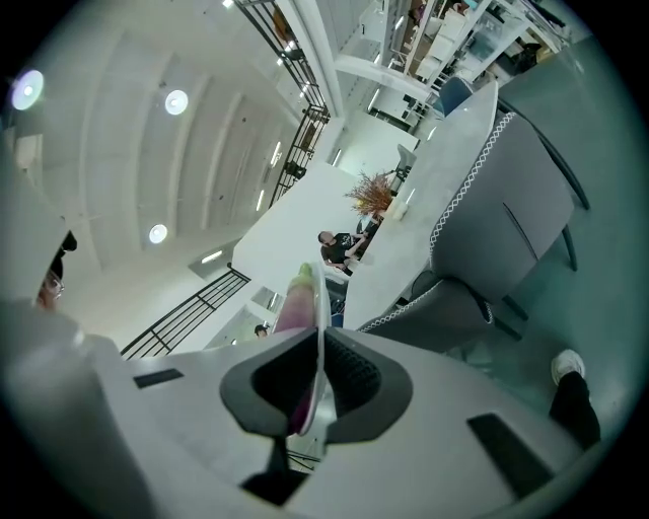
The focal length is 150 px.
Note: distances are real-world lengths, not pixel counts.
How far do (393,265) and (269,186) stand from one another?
782.4 cm

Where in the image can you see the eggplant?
[293, 308]

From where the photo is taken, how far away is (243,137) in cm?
464.0

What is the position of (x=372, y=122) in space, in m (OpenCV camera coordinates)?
(1.799, -4.819, 4.370)

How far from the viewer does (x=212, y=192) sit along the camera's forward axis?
5.00 meters

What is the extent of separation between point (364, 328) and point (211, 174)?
6.74m

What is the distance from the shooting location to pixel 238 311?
3853mm

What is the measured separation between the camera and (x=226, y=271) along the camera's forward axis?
16.656 feet

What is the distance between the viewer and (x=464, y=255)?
0.767ft

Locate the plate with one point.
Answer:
[318,325]

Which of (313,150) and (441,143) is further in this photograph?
(313,150)

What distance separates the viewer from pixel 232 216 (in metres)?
6.62

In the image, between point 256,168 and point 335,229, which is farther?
point 256,168

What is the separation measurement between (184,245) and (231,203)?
9.036 feet

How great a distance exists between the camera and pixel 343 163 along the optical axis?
5236mm

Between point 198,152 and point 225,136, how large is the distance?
3.730 feet

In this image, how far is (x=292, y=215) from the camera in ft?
12.05

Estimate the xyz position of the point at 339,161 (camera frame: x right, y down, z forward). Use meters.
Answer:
(0.614, -3.522, 5.229)

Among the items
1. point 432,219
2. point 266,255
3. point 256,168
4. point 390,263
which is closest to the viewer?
point 432,219
